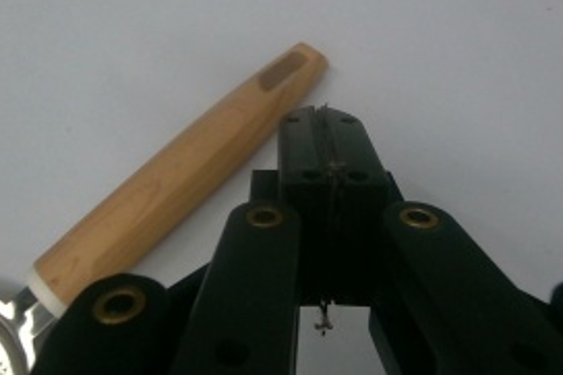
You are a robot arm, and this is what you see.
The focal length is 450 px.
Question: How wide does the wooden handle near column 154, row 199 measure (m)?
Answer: 0.020

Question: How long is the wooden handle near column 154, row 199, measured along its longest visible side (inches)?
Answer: 4.7

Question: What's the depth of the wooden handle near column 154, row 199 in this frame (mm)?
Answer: 137

